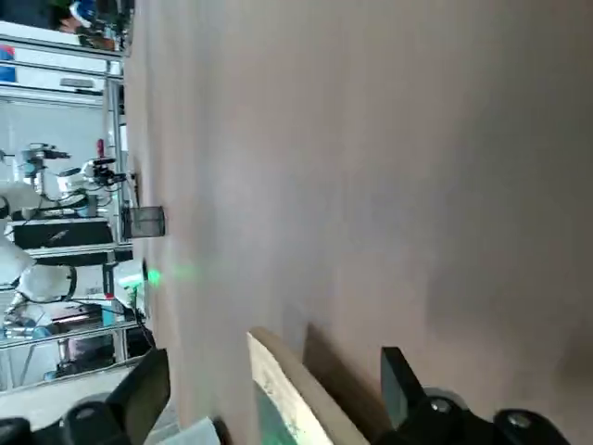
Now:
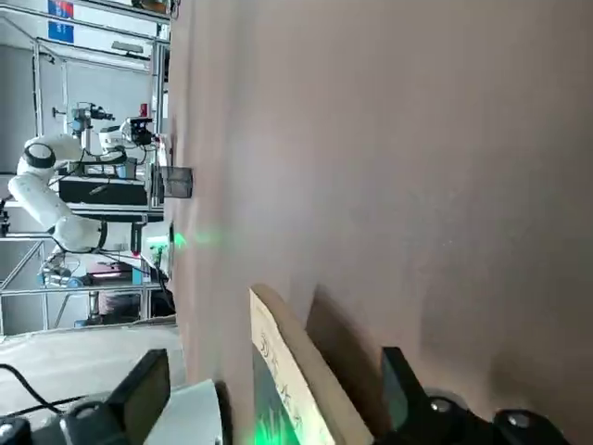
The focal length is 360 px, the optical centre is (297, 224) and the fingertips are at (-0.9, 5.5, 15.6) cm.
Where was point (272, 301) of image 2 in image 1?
[271, 342]
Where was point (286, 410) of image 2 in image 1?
[296, 440]
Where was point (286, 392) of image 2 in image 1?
[295, 425]
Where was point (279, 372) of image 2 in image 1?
[285, 406]
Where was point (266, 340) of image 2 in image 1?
[269, 378]
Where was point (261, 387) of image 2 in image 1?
[270, 421]
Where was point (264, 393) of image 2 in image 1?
[273, 427]
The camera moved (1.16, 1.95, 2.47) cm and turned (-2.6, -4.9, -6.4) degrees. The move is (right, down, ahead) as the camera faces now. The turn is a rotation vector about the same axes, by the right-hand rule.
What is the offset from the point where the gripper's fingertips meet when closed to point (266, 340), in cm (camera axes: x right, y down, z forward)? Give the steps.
Match in image 1: (269, 378)
Lens distortion: small
Without the rotation = (269, 378) rotated by (2.6, 4.9, 6.4) degrees = (284, 356)
Shift in x = 284 - 266 = 18 px
Pixels from centre = 284 - 297 = -13 px
Depth = (focal length * move right - pixels from centre * move ahead) / shift = (360 * 1.16 - (-13) * 2.47) / 18 = (417.6 - (-32.11)) / 18 = 449.71 / 18 = 25.0 cm
Right of the camera = (x - centre x) * depth / focal length = (266 - 297) * 25.0 / 360 = -2.2 cm
Down from the camera = (y - centre y) * depth / focal length = (340 - 224) * 25.0 / 360 = 8.1 cm
Offset = (right, down, depth) - fingertips = (-2.2, 8.1, 25.0) - (-0.9, 5.5, 15.6) = (-1.3, 2.6, 9.4) cm
Between the fingers? no
